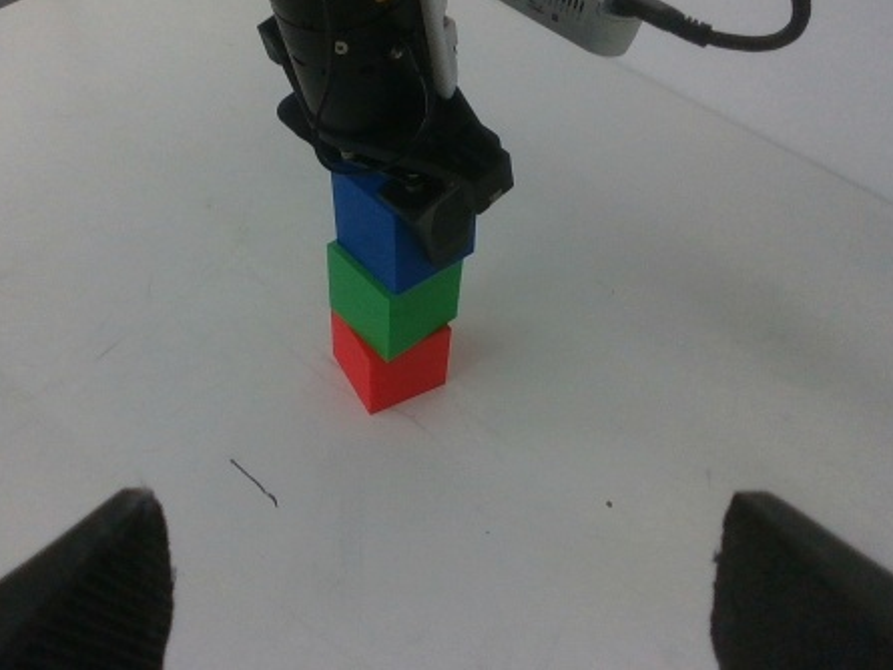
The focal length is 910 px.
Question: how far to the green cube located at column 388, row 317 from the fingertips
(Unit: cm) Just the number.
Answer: 32.3

